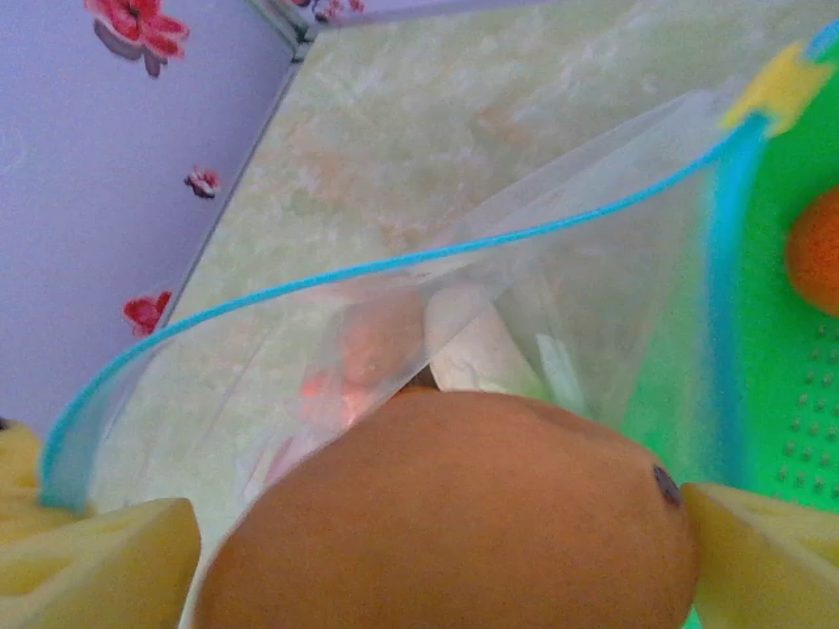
Q: In the camera's picture, would you move the gripper up or down to point at the potato at pixel [446, 498]?
1. up
2. down
A: 1.
Q: I need to point straight at the orange at pixel [816, 249]. How much left/right, how much up/down?
1. left 16.4 cm, then up 0.8 cm
2. right 16.4 cm, then up 0.8 cm
A: 2.
Q: How far away along the pointing direction is the orange at pixel [816, 249] from the gripper fingertips?
1. 6.7 cm
2. 13.7 cm
A: 2.
Q: Exercise: find the lateral displacement from the fingertips to the potato at pixel [446, 498].
A: right 0.2 cm
Q: Robot, how far forward along the tool axis is the bag at pixel [328, 354] from your fingertips?
1. 99.2 cm
2. 28.6 cm
3. 53.2 cm
4. 184.8 cm
A: 2.
